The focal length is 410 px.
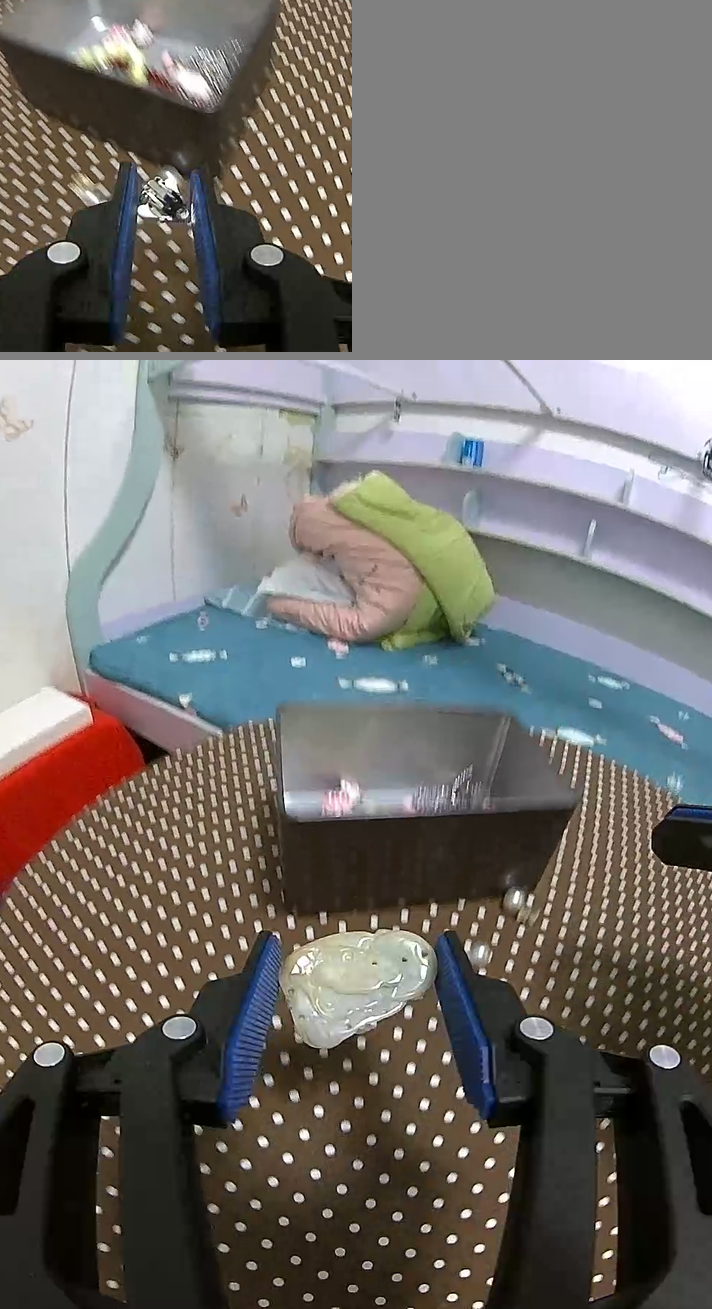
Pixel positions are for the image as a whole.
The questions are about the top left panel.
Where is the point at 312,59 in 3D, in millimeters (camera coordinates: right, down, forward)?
(96, -77, 268)

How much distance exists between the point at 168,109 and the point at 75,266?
0.120 meters

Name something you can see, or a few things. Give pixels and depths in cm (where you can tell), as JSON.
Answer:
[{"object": "jewelry", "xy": [141, 56], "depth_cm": 27.6}, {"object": "dark box", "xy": [96, 100], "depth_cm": 21.0}, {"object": "silver trinket", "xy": [162, 198]}]

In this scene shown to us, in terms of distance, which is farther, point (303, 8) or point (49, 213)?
point (303, 8)

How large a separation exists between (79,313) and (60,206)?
17.0 cm

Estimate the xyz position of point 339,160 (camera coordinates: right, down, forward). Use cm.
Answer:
(9.5, -0.6, 22.8)

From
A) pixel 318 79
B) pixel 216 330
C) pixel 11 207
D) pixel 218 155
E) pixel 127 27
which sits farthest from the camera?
pixel 127 27

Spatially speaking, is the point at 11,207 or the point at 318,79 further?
the point at 318,79

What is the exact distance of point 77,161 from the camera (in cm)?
24.4

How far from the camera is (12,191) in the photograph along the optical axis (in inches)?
9.30

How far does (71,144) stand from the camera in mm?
251

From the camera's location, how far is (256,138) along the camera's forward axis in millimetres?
241

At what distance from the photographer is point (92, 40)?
0.952ft

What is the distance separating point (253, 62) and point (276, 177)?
66 millimetres

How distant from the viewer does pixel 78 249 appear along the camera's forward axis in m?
0.078

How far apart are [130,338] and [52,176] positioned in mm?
107

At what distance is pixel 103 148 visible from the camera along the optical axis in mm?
247

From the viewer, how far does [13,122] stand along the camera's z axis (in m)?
0.264
